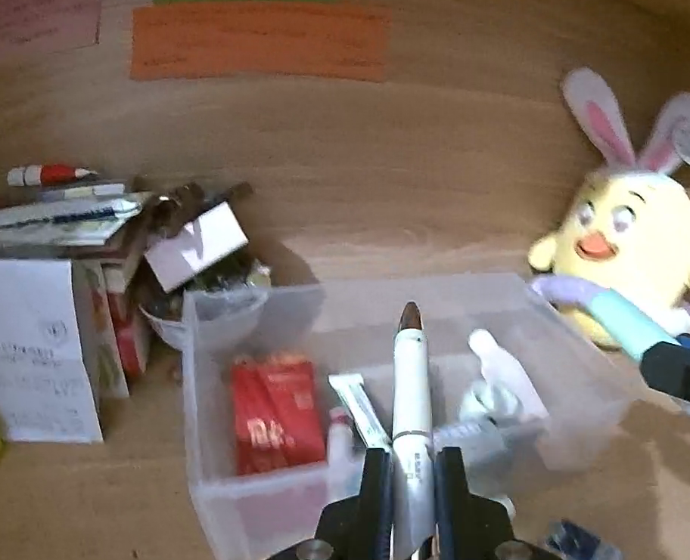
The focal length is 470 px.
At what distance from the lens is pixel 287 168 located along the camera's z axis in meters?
0.393

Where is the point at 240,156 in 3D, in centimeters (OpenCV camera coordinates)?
(-9.0, -10.5, 37.7)

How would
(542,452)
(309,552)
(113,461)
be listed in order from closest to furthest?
(309,552) → (542,452) → (113,461)

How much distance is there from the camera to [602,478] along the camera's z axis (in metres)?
0.264

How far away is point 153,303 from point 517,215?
1.188 ft

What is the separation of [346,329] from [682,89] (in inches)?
17.35

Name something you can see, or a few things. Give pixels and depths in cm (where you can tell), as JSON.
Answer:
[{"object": "small tube", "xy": [359, 409], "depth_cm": 30.1}, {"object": "pale bottle", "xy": [495, 379]}, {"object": "wooden desk", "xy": [76, 537], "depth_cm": 20.9}, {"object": "mint tube", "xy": [620, 318], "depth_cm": 16.7}]

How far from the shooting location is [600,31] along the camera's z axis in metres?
0.377

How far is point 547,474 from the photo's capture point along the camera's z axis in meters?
0.257

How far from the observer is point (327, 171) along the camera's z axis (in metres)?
0.403

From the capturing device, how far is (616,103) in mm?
381

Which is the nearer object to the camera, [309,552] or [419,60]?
[309,552]

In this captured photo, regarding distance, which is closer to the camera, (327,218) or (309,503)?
(309,503)

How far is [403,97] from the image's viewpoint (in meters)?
0.385

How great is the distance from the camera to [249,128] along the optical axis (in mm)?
369

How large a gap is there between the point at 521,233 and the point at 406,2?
0.271 m

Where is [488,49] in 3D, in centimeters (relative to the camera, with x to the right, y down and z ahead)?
(12.2, -21.7, 37.6)

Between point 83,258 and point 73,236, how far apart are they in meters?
0.021
